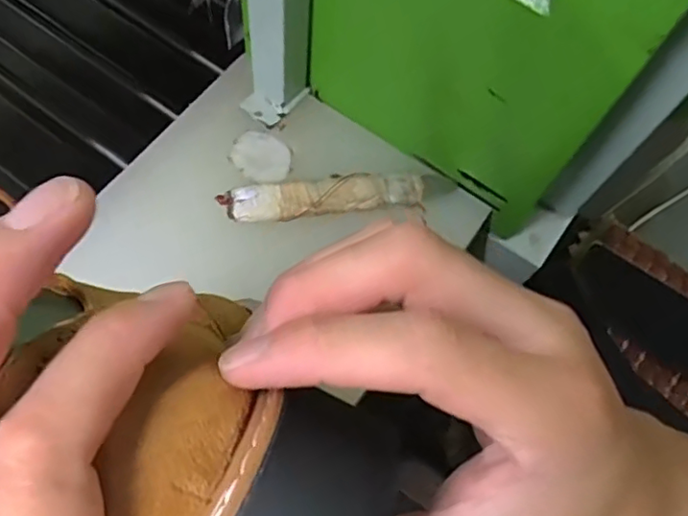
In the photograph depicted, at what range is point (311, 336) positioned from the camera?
0.154 metres

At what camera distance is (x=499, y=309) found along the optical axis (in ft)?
0.567

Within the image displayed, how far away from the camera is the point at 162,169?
0.452 meters

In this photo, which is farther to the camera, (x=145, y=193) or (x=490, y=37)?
(x=145, y=193)

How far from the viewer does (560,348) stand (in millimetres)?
173

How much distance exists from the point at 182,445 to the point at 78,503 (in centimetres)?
2.8

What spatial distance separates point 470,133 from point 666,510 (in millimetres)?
278

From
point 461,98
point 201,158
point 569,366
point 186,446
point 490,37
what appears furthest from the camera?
point 201,158

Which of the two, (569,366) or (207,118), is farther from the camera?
(207,118)

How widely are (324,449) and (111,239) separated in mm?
334

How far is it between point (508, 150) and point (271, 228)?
17.6cm

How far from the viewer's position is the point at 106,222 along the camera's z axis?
442 mm

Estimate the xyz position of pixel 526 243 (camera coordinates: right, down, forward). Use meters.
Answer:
(0.142, -0.012, 0.492)

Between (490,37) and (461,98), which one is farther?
(461,98)

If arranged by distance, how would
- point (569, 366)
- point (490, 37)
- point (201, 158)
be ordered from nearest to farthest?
point (569, 366) < point (490, 37) < point (201, 158)

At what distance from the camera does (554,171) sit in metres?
0.408

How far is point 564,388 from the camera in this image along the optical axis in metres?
0.165

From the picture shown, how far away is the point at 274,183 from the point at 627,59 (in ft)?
0.779

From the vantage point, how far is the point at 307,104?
490 mm

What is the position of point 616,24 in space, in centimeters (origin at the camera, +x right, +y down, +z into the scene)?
(12.8, -11.0, 30.0)

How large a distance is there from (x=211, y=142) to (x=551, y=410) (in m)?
0.359

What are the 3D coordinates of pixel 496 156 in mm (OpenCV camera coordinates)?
(104, -69, 430)

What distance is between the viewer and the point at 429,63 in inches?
16.20
